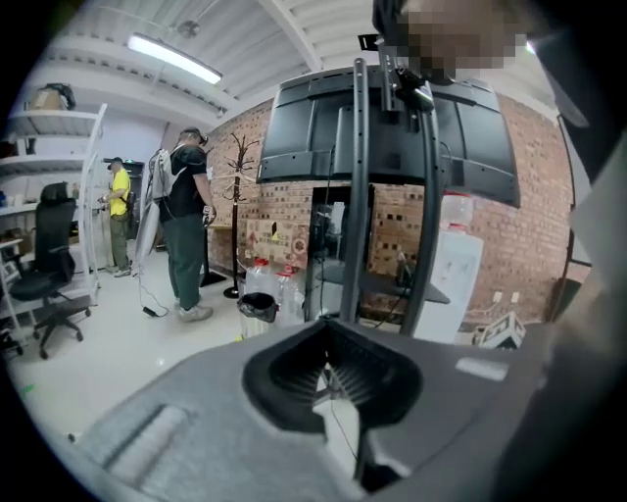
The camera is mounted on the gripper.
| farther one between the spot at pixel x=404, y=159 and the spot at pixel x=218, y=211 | The spot at pixel x=218, y=211. |
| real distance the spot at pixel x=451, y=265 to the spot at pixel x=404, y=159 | 61.7 centimeters. |
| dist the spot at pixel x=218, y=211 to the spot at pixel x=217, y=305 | 133.5 centimeters. |
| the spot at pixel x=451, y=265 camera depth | 62.3 centimeters. |
